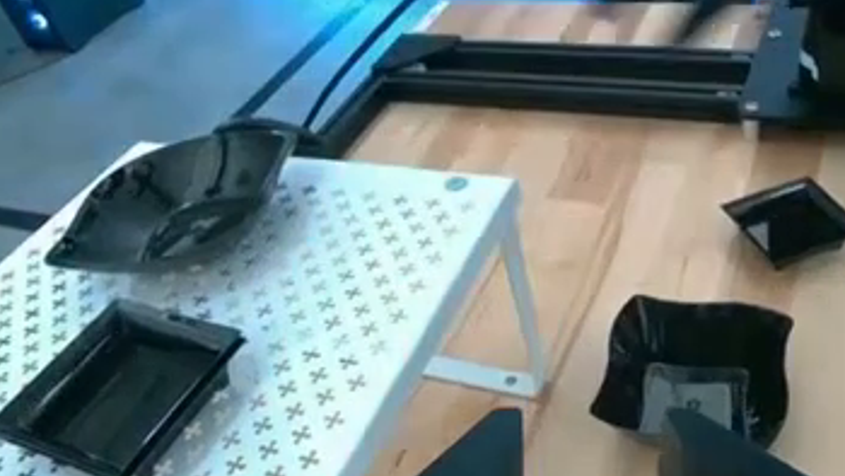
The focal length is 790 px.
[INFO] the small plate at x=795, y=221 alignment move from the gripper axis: 15.4cm to the right, then 5.5cm down
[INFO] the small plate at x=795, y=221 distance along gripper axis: 37.2cm
